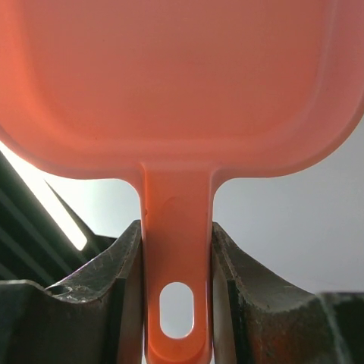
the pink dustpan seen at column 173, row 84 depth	11.8 centimetres
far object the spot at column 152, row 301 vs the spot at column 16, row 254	The spot at column 16, row 254
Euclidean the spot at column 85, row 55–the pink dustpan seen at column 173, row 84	3.2 centimetres
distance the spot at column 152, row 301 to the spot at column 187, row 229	2.9 centimetres
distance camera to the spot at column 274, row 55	11.8 centimetres
